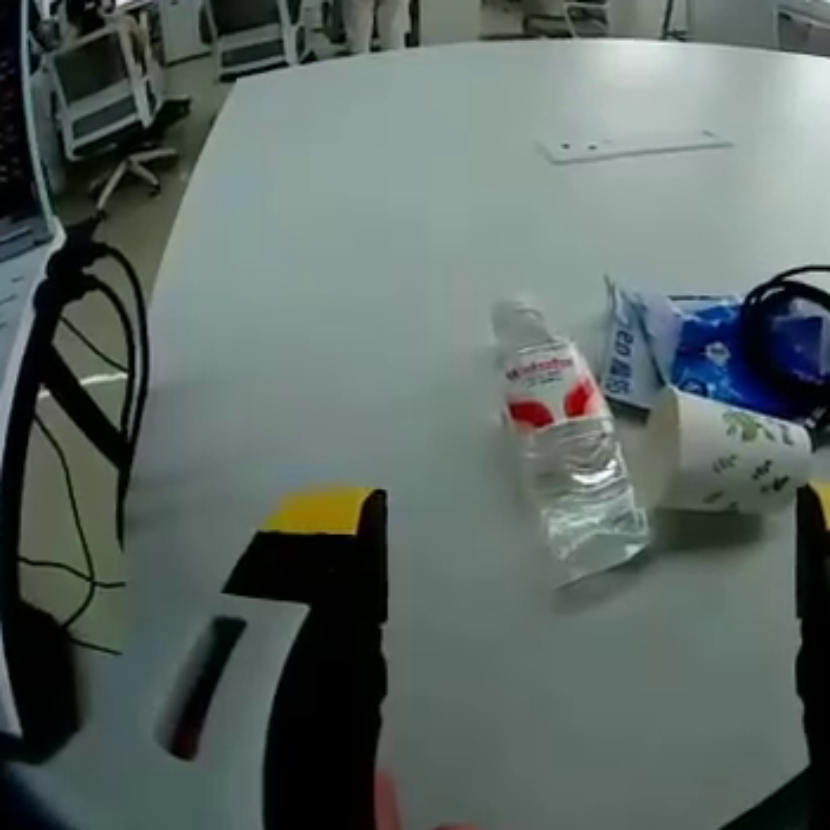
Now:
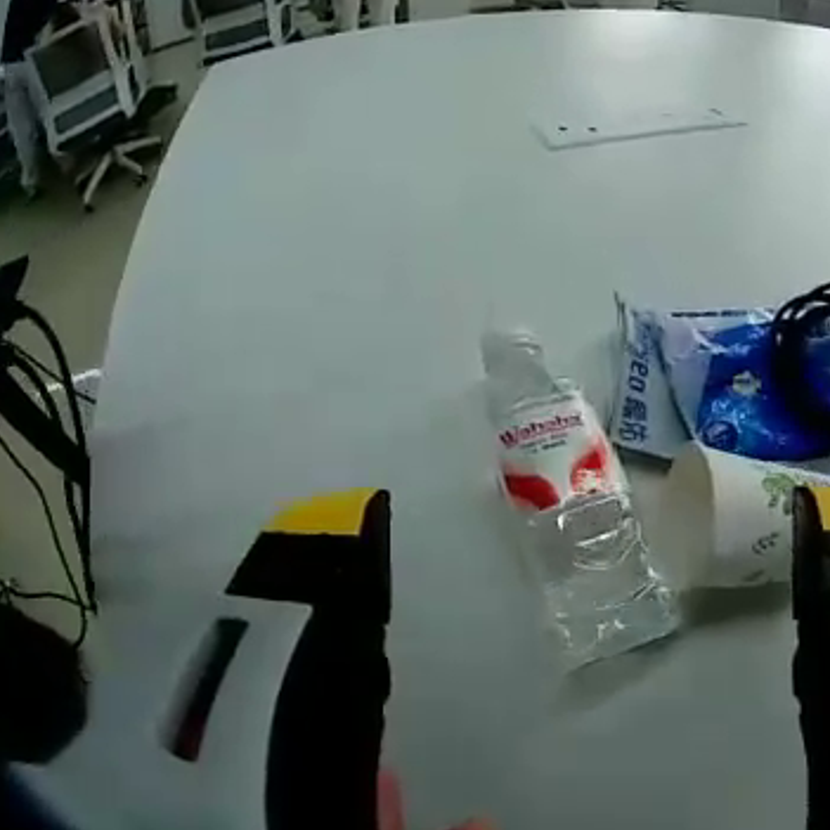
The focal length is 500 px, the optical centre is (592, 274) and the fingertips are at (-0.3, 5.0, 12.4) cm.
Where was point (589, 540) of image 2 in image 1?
[581, 472]
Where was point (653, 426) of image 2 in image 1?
[636, 383]
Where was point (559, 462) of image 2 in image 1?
[554, 393]
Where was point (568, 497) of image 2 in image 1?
[562, 421]
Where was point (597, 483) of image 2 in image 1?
[585, 411]
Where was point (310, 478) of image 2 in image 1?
[329, 434]
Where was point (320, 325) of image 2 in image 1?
[345, 303]
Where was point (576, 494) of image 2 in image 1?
[568, 419]
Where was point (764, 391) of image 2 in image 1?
[734, 359]
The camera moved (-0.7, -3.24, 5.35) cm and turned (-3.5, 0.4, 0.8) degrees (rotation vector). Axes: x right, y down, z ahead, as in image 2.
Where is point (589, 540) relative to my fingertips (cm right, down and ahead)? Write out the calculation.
Match in image 1: (581, 472)
Lens distortion: too large to triangulate
Depth ≈ 18.0 cm
Right of the camera ≈ -0.1 cm
Down from the camera ≈ 10.6 cm
From the fingertips = (right, down, depth) − fingertips = (-0.1, 10.6, 18.0) − (-0.3, 5.0, 12.4) = (0.2, 5.6, 5.6) cm
Between the fingers? no
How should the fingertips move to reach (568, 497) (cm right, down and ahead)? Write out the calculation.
Match in image 1: (562, 421)
Lens distortion: too large to triangulate
Depth ≈ 18.7 cm
Right of the camera ≈ -1.0 cm
Down from the camera ≈ 9.0 cm
From the fingertips = (right, down, depth) − fingertips = (-1.0, 9.0, 18.7) − (-0.3, 5.0, 12.4) = (-0.7, 4.0, 6.3) cm
Between the fingers? no
